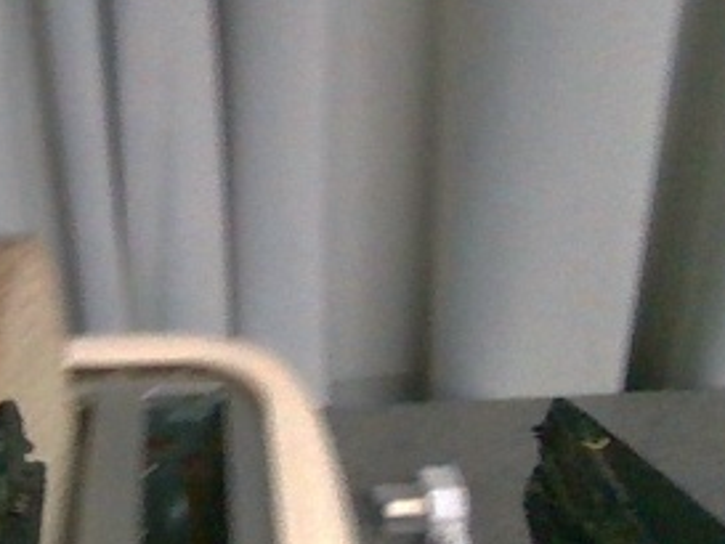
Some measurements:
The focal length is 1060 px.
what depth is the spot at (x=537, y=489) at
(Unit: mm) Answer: 103 mm
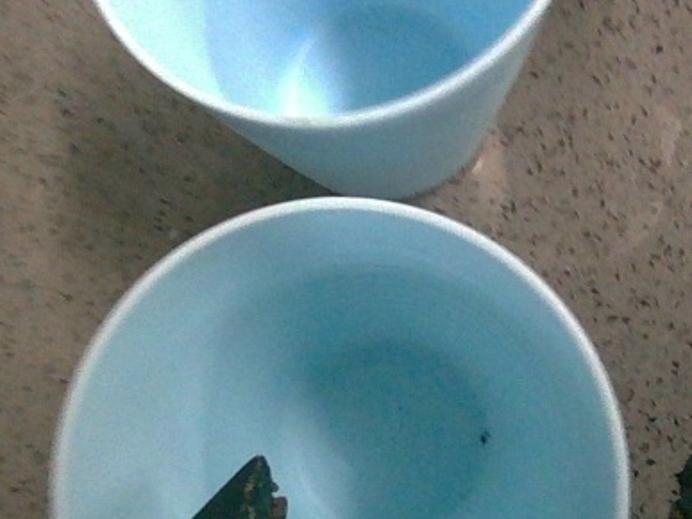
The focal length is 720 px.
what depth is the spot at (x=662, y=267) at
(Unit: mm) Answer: 173 mm
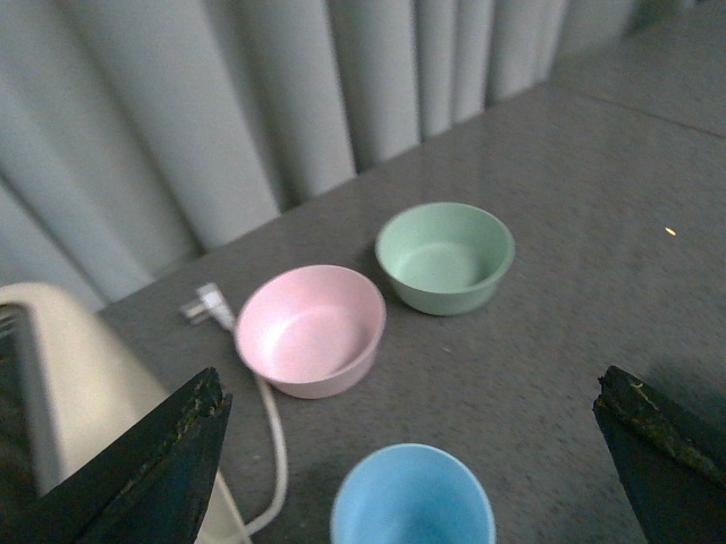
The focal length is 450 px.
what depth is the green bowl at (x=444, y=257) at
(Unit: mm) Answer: 450 mm
